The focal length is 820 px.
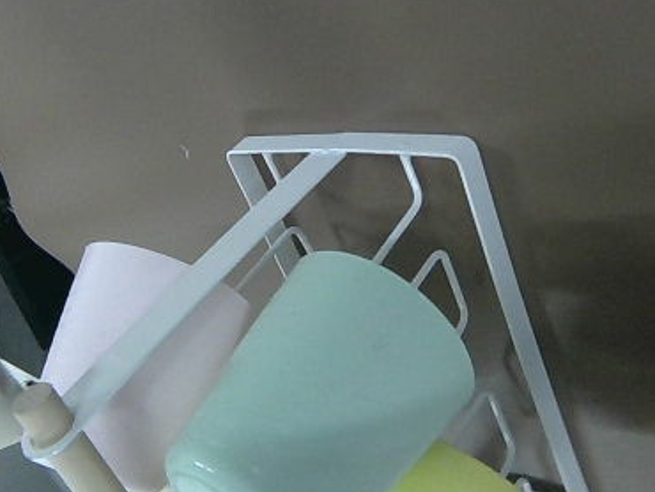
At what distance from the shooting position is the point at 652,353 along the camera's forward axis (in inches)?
13.15

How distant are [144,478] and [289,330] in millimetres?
100

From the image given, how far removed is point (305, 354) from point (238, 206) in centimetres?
20.3

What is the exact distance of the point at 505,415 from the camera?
41.9 centimetres

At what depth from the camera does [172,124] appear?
0.431 metres

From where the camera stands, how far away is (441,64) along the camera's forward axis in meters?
0.304

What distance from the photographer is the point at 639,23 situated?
0.249 metres

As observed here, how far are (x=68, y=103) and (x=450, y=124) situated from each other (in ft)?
0.847

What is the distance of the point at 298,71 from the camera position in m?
0.351

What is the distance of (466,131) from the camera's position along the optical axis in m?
0.317

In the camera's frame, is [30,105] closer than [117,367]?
No

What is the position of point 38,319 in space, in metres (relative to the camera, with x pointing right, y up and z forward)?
(-0.226, -0.057, 0.655)

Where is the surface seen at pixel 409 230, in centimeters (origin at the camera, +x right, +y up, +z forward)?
(3.7, 0.7, 37.3)

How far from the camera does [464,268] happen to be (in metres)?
0.367

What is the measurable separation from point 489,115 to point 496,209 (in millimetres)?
44

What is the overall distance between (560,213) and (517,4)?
0.283 feet

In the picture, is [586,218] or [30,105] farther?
[30,105]

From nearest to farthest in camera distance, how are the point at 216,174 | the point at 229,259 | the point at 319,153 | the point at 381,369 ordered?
the point at 381,369, the point at 229,259, the point at 319,153, the point at 216,174

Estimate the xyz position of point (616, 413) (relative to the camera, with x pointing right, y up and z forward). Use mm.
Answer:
(129, -74, 369)

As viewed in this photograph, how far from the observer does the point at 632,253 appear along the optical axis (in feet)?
1.008

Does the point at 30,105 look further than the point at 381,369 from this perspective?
Yes

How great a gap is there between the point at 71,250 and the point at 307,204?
25.9 cm

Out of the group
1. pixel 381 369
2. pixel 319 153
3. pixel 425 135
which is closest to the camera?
pixel 381 369
